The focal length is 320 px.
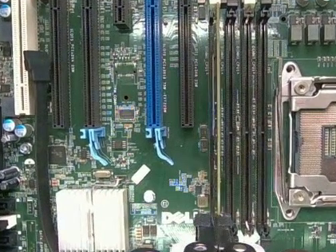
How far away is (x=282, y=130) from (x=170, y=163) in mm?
76

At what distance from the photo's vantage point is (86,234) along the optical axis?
20.7 cm

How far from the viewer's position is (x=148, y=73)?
0.201 m

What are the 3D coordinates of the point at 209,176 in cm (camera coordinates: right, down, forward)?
(2.8, 3.4, 20.7)

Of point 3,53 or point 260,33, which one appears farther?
point 3,53

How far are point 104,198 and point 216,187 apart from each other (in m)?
0.073

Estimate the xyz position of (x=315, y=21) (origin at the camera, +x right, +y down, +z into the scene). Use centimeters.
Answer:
(9.5, -6.8, 19.6)

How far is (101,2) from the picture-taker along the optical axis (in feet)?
0.691

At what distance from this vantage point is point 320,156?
19.6cm

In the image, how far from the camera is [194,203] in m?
0.209

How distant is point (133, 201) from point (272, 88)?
0.118m

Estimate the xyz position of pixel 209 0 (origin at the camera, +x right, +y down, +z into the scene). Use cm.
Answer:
(2.7, -8.1, 20.3)

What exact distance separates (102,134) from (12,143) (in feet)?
0.206

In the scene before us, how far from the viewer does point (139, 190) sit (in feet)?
0.697

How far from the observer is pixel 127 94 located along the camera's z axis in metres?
0.211

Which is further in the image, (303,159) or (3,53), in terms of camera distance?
(3,53)

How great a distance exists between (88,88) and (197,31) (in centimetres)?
7.9

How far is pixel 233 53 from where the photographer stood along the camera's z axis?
0.200 meters

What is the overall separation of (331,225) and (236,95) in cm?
10.8

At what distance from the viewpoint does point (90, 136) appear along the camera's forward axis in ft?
0.652
